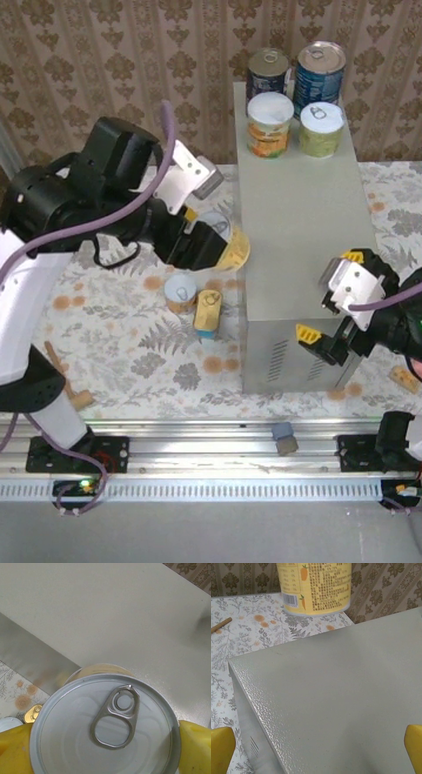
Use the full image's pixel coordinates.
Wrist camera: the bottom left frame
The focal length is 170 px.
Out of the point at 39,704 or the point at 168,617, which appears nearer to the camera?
the point at 168,617

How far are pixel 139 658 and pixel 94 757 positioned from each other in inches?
4.89

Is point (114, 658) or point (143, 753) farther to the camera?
point (114, 658)

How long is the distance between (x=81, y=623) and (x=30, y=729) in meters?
0.134

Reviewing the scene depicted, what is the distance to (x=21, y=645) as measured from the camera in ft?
0.745

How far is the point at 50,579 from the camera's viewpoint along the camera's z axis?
0.201m

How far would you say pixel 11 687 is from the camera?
1.556ft

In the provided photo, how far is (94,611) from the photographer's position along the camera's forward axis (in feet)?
0.656

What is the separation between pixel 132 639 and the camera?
19.8 cm

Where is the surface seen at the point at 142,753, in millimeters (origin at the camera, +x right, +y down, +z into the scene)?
(20, 46, 92)

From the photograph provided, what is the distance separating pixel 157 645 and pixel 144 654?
23 millimetres

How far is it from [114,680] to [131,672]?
0.316ft

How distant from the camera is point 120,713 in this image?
3.52 inches

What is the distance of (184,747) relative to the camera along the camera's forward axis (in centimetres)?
8.5

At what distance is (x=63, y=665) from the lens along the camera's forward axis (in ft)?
0.641

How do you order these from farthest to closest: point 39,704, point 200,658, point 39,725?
point 39,704 → point 200,658 → point 39,725

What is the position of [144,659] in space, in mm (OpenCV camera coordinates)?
(43, -11, 192)

